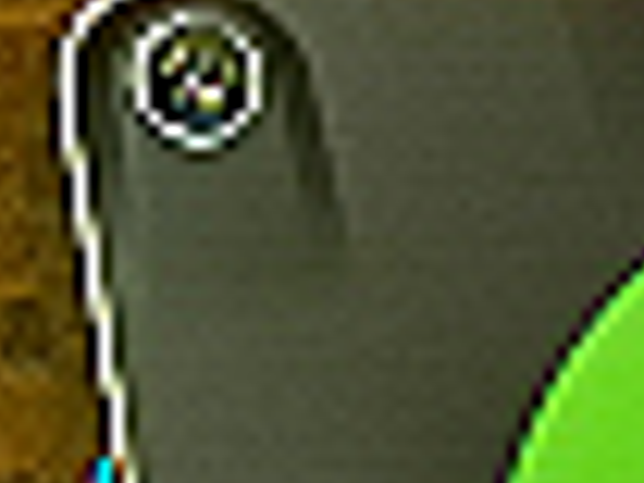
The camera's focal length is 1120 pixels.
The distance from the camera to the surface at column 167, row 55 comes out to 46.8 centimeters.
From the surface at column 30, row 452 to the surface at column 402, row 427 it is 35.6 centimeters.
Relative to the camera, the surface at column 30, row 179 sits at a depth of 74.5 centimeters.
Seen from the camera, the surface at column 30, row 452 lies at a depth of 71.1 centimeters.
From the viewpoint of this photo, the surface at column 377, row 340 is 44.5 centimeters away.
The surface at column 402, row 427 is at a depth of 43.4 centimeters.
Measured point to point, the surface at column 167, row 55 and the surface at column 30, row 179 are 30.8 centimeters apart.
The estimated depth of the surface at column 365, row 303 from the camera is 45.0 centimeters.
